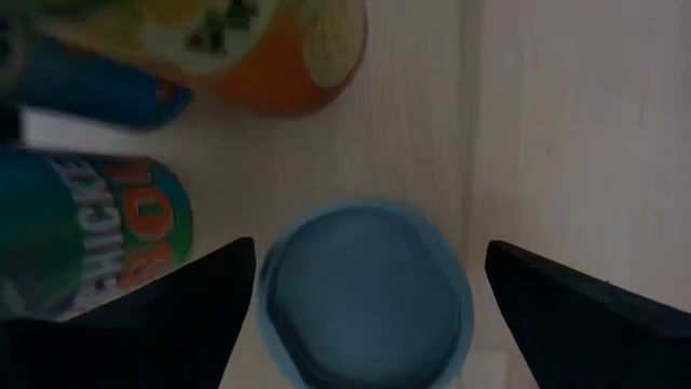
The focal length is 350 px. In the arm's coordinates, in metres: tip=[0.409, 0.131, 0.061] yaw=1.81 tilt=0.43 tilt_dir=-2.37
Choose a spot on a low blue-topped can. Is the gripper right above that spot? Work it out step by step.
Low blue-topped can: pixel (367, 292)
Going straight down, the gripper lands at: (380, 258)
Offset right in the image ~ -0.003 m
Offset up in the image ~ -0.009 m
Image right, in the arm's axes = (cos(yaw), sin(yaw)) = (cos(1.81), sin(1.81)) = (-0.237, 0.972)
Image up, in the arm's axes = (-sin(yaw), cos(yaw)) = (-0.972, -0.237)
Move = offset right * image right + offset up * image up = -0.003 * (-0.237, 0.972) + (-0.009) * (-0.972, -0.237) = (0.009, -0.001) m
Goal = tip + move = (0.409, 0.131) + (0.009, -0.001) = (0.418, 0.130) m
Length of the move = sqrt(0.009**2 + (-0.001)**2) = 0.009 m
Lined up (within 0.02 m)? 0.009 < 0.02, so yes
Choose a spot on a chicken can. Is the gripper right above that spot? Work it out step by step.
Chicken can: pixel (97, 233)
Going straight down, the gripper lands at: (380, 258)
Offset right in the image ~ -0.072 m
Offset up in the image ~ 0.010 m
Image right, in the arm's axes = (cos(yaw), sin(yaw)) = (cos(1.81), sin(1.81)) = (-0.237, 0.972)
Image up, in the arm's axes = (-sin(yaw), cos(yaw)) = (-0.972, -0.237)
Move = offset right * image right + offset up * image up = -0.072 * (-0.237, 0.972) + 0.010 * (-0.972, -0.237) = (0.007, -0.072) m
Goal = tip + move = (0.409, 0.131) + (0.007, -0.072) = (0.416, 0.059) m
Length of the move = sqrt(0.007**2 + (-0.072)**2) = 0.072 m
Lined up (within 0.02 m)? 0.072 >= 0.02, so no
